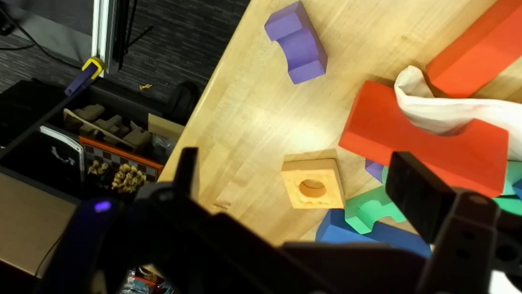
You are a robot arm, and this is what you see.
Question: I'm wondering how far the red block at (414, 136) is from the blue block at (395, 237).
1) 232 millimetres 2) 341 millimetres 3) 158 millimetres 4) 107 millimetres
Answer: 1) 232 millimetres

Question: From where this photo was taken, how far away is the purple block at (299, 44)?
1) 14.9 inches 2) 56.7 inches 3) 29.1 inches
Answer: 1) 14.9 inches

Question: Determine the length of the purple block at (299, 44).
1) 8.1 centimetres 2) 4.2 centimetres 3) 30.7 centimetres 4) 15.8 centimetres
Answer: 1) 8.1 centimetres

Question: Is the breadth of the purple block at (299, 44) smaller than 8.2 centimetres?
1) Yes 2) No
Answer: 1) Yes

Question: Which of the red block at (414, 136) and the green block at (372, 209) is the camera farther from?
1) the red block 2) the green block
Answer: 2) the green block

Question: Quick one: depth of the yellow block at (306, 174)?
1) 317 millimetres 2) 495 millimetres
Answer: 2) 495 millimetres

